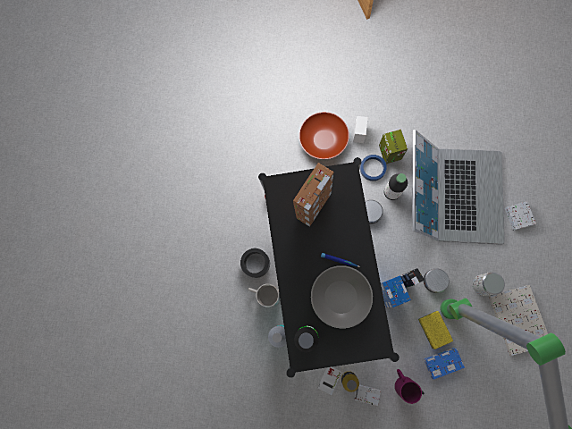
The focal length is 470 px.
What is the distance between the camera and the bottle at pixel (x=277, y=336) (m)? 1.48 m
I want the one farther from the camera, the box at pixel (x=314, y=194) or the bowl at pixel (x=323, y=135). the bowl
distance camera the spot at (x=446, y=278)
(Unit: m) 1.65 m
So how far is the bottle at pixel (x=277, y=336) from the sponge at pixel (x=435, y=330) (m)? 0.56 m
